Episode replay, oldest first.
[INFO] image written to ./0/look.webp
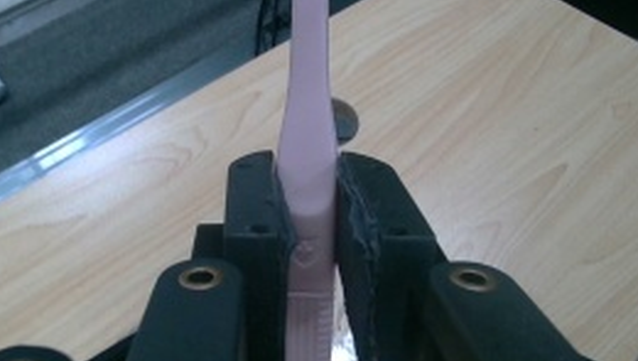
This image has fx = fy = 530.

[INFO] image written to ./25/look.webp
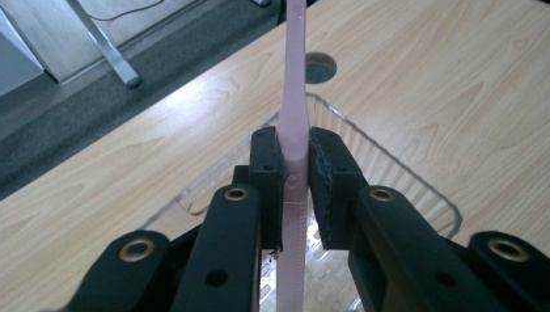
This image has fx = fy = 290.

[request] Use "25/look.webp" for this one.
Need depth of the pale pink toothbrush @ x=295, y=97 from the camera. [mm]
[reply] 93 mm
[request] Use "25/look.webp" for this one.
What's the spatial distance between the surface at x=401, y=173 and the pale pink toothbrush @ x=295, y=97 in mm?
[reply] 67 mm
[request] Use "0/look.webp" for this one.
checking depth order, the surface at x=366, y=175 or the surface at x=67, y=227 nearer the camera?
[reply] the surface at x=366, y=175
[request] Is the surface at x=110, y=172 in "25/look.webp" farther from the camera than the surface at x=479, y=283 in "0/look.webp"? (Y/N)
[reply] Y
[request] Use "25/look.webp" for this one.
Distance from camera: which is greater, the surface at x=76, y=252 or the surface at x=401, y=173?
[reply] the surface at x=76, y=252
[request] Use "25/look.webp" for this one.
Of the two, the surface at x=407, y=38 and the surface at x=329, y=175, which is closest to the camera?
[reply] the surface at x=329, y=175
